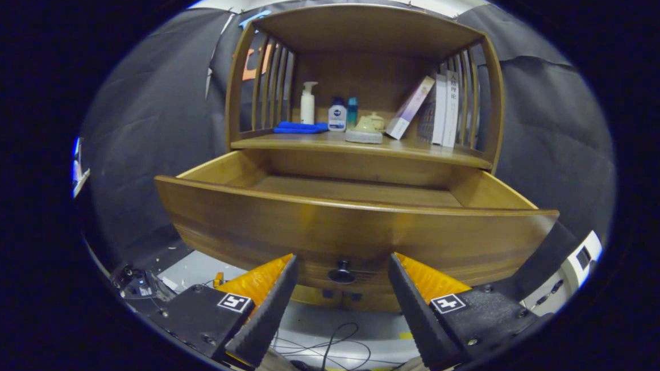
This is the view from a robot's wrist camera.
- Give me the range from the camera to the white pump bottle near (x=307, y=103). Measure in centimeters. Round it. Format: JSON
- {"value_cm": 53}
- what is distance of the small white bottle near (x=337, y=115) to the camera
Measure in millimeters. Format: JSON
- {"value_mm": 566}
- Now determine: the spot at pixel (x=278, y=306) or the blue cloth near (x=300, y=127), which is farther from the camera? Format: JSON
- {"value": "blue cloth near (x=300, y=127)"}
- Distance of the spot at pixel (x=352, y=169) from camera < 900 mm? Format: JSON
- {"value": true}
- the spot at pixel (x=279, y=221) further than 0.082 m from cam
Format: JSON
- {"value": true}
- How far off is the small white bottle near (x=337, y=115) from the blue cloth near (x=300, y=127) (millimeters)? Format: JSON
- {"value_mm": 147}
